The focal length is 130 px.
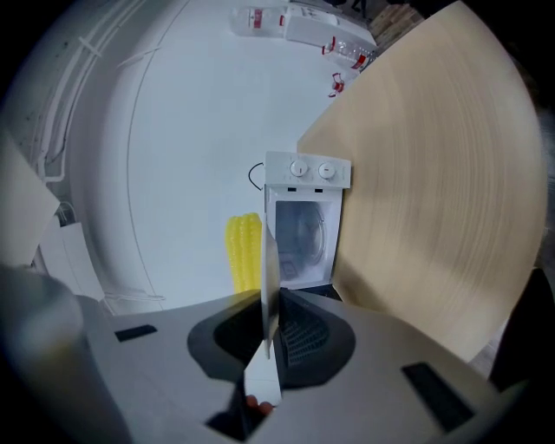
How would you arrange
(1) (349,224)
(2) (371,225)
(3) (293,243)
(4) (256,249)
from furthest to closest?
1. (3) (293,243)
2. (1) (349,224)
3. (2) (371,225)
4. (4) (256,249)

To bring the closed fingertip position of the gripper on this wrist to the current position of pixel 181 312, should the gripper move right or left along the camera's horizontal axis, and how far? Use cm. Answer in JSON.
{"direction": "left", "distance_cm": 4.5}

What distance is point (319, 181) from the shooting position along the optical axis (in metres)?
0.31

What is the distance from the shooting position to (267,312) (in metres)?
0.09

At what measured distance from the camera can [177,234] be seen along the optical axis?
2.624 feet

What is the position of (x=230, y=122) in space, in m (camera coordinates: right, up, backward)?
(-0.302, 0.634, -0.687)

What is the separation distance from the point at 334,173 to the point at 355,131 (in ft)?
0.51

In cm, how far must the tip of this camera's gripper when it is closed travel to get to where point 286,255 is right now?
52.3

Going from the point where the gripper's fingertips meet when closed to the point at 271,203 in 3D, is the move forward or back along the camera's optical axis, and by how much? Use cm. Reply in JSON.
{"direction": "forward", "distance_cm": 23.0}

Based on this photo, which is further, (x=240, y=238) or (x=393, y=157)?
(x=393, y=157)

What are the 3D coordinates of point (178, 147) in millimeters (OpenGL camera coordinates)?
(-660, 494, -674)

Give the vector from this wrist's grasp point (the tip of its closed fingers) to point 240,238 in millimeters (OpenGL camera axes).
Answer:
(-30, 37, -21)

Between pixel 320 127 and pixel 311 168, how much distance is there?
13.27 inches

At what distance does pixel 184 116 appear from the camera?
0.63m

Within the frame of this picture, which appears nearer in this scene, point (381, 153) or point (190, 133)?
point (381, 153)

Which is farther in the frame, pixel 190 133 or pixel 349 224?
pixel 190 133

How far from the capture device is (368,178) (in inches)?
10.65

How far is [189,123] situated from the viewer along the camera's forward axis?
646 millimetres

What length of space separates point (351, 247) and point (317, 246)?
0.12 metres

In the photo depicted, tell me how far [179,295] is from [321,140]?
59.35 inches

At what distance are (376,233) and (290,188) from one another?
23.6 centimetres

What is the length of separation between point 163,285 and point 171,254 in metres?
0.38

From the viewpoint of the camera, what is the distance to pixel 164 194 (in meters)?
0.73

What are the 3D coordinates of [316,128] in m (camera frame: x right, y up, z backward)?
(0.174, 0.427, -0.510)

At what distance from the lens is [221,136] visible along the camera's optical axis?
0.70 meters

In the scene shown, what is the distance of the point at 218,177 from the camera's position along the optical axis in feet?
2.49

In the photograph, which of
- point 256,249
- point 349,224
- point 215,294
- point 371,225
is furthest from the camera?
point 215,294
